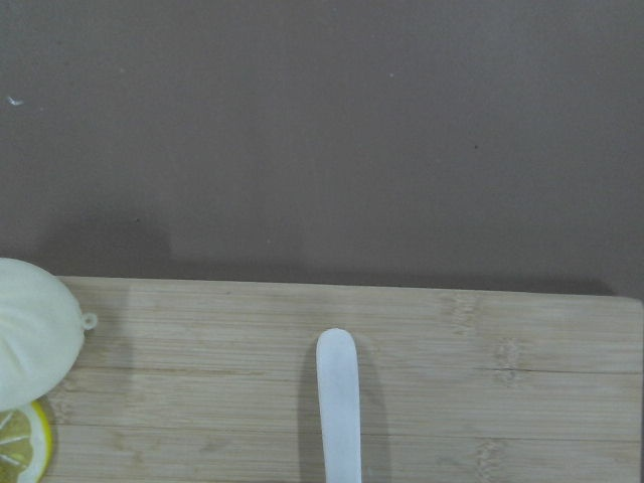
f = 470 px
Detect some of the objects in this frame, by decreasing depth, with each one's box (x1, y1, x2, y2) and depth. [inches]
1. wooden cutting board: [44, 278, 643, 483]; 8.0 in
2. white plastic knife: [316, 329, 361, 483]; 7.8 in
3. yellow lemon slice: [0, 401, 52, 483]; 7.7 in
4. white bun toy: [0, 258, 97, 412]; 6.9 in

